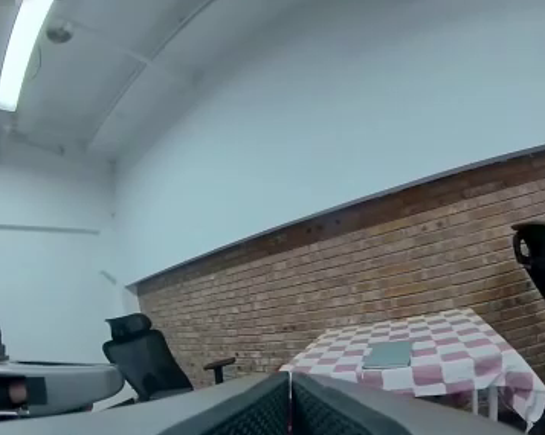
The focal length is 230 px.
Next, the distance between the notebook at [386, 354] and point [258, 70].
193 cm.

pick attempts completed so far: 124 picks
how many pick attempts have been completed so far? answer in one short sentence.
124 picks have been completed so far.

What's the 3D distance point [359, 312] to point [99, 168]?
340 cm.

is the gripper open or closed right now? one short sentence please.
the gripper looks closed, with its two fingers together.

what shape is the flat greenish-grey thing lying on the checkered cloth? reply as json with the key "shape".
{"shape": "rectangular"}

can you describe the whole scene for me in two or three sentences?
it's an indoor room with a wall that's brick on the lower part and plain and pale above, lit by a bright ceiling light. a table with a pink and white checkered cloth stands by the brick, and there's a black office chair to the left of it. the dark gripper fingers poke in at the bottom of the view, in front of a grey surface.

